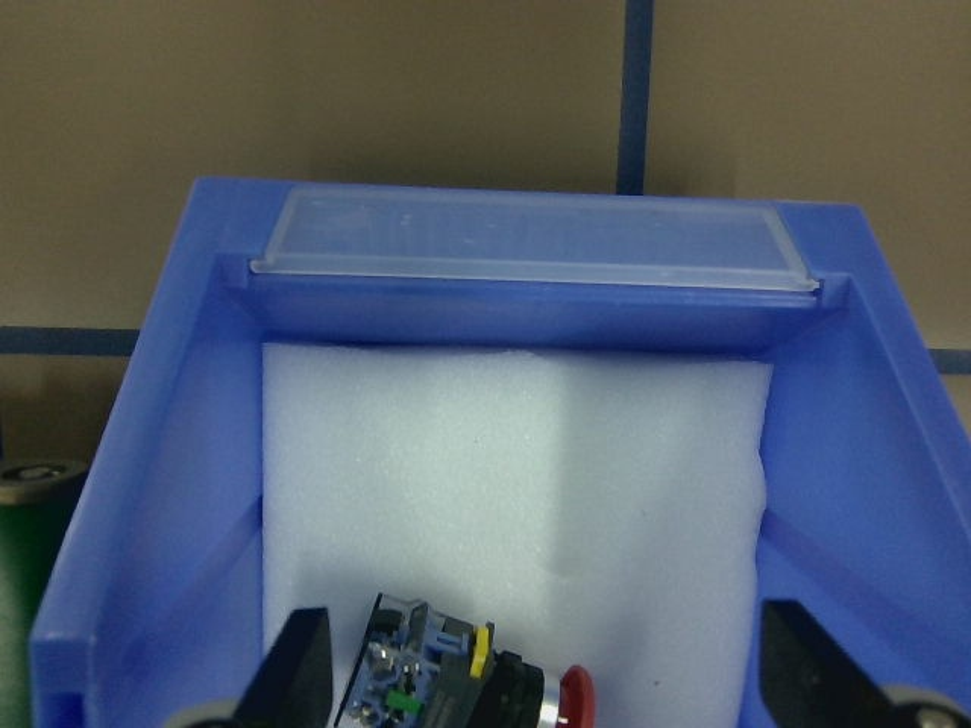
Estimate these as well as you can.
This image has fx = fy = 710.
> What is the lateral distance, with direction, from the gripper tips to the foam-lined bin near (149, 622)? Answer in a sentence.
The side-to-side move that centers the gripper on the foam-lined bin near (149, 622) is 8.6 cm to the left.
